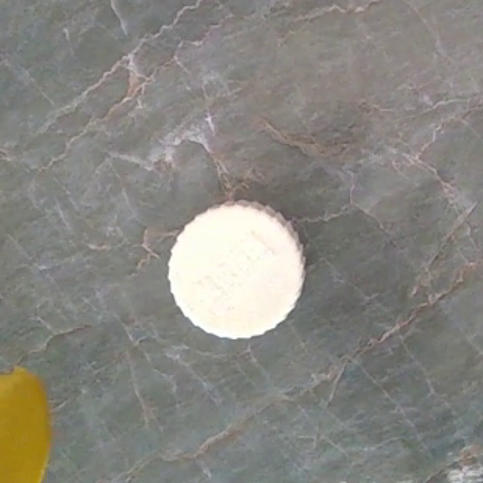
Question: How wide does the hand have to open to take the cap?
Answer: roughly 4.2cm

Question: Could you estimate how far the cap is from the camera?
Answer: roughly 18.5cm

